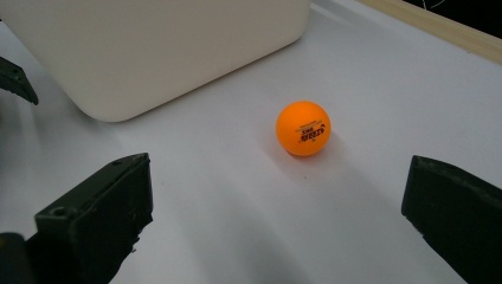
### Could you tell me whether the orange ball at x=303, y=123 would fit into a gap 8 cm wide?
yes

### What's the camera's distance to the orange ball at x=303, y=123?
17.4 cm

